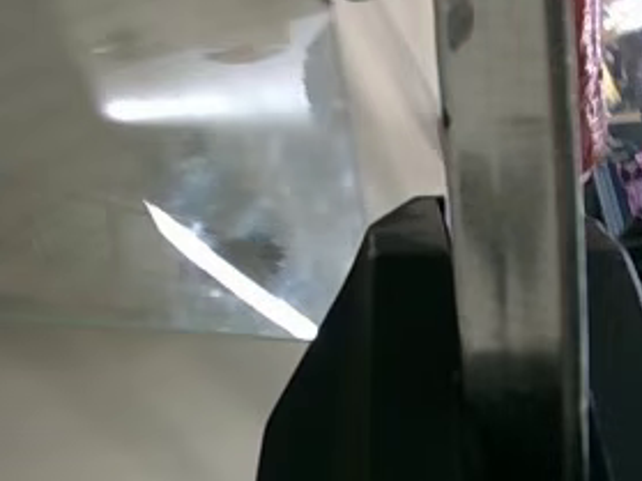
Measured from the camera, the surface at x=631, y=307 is 7 cm away.
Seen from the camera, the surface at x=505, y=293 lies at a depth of 6 cm.
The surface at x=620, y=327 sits 7 cm from the camera.
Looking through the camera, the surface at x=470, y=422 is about 6 cm away.
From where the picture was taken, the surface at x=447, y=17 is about 5 cm away.
